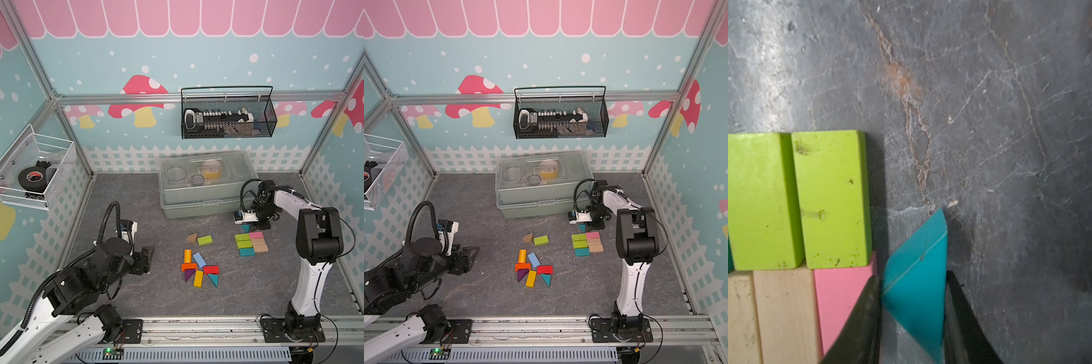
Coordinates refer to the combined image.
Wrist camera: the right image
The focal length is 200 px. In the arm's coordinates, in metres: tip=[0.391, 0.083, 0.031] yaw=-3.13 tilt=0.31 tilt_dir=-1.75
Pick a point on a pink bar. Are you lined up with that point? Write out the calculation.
Pink bar: at (839, 299)
Where the gripper would land: (909, 292)
Error right in the picture ≈ -0.034 m
Error up in the picture ≈ -0.008 m
Picture right, in the arm's axes = (cos(yaw), sin(yaw)) = (cos(-3.13), sin(-3.13)) = (-1.000, -0.012)
Picture up, in the arm's axes = (-sin(yaw), cos(yaw)) = (0.012, -1.000)
Move = error right · picture right + error up · picture up = -0.034 · (-1.000, -0.012) + (-0.008) · (0.012, -1.000) = (0.034, 0.008) m
Goal = tip + move = (0.391, 0.083) + (0.034, 0.008) = (0.425, 0.091) m
Distance to move = √(0.034² + 0.008²) = 0.035 m
Lined up (within 0.02 m)? 0.035 ≥ 0.02, so no
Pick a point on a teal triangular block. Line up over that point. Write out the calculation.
Teal triangular block: at (918, 284)
Where the gripper would land: (909, 292)
Error right in the picture ≈ 0.002 m
Error up in the picture ≈ 0.014 m
Picture right, in the arm's axes = (cos(yaw), sin(yaw)) = (cos(-3.13), sin(-3.13)) = (-1.000, -0.012)
Picture up, in the arm's axes = (-sin(yaw), cos(yaw)) = (0.012, -1.000)
Move = error right · picture right + error up · picture up = 0.002 · (-1.000, -0.012) + 0.014 · (0.012, -1.000) = (-0.002, -0.014) m
Goal = tip + move = (0.391, 0.083) + (-0.002, -0.014) = (0.389, 0.069) m
Distance to move = √((-0.002)² + (-0.014)²) = 0.014 m
Lined up already (within 0.02 m)? 0.014 < 0.02, so yes
